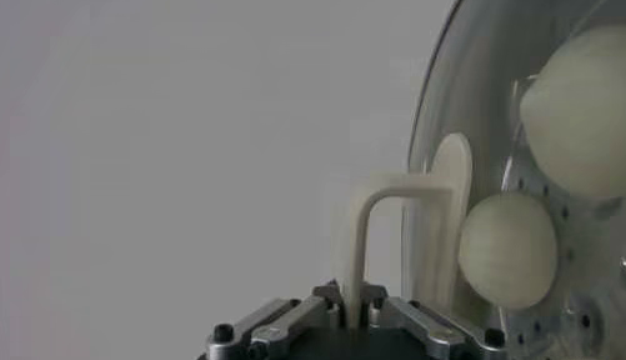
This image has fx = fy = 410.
> Give an estimate of the distance between point (0, 194) and point (128, 314). (in meters)
about 0.201 m
> Along the viewing direction, how far away is point (129, 13) (meters)?
about 0.460 m
> distance from camera to point (128, 314) (meters)?
about 0.522 m
> What's the distance to point (506, 268) from the camera position (meters)?
about 0.235 m
> How distant is point (136, 278) from point (129, 13) (meters)?
about 0.308 m
> What distance is there between point (41, 165) and point (345, 163) (meters)?
about 0.351 m
> what is distance of point (345, 163) to the camera
(in meters)
about 0.508 m
> I'm checking: point (0, 194) further than 0.76 m from the camera?
no
